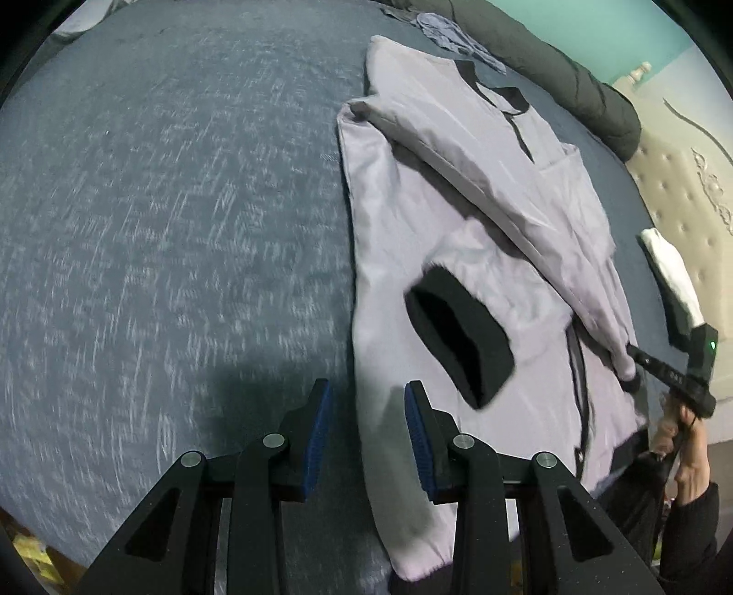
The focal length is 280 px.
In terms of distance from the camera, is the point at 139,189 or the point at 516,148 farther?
the point at 516,148

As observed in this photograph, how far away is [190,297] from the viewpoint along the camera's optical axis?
0.148 m

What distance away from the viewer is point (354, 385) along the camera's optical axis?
0.172m

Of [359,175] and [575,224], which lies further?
[575,224]

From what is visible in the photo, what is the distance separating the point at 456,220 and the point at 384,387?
168 millimetres

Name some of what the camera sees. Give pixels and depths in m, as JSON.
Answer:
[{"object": "black cuff", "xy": [458, 334], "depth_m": 0.182}, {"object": "bed", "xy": [174, 220], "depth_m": 0.152}]

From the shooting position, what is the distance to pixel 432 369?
183mm

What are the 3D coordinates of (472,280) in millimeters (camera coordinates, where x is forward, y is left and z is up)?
(197, -73, 28)

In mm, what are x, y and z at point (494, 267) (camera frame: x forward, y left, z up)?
(222, -103, 43)

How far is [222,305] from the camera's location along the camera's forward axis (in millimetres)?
155

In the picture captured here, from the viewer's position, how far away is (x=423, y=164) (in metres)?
0.247

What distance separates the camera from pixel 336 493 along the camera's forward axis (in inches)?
5.91

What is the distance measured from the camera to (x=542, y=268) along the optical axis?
0.241m

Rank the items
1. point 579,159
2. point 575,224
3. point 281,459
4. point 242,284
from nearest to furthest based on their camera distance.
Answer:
point 281,459
point 242,284
point 575,224
point 579,159

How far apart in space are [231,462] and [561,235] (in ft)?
1.016

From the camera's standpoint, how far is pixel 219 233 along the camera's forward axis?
0.162 m

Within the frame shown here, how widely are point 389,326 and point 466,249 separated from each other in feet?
0.329

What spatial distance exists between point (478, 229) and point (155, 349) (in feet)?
0.892
